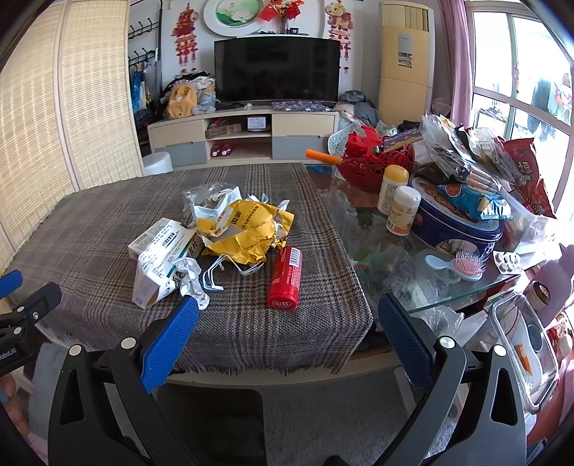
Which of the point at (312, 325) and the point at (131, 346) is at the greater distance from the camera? The point at (312, 325).
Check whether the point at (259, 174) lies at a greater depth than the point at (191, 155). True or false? False.
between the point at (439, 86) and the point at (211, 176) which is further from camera The point at (439, 86).
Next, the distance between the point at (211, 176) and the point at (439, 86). 2.022 meters.
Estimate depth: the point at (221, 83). 1.521 meters.
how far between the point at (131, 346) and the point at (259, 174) 0.564 meters.
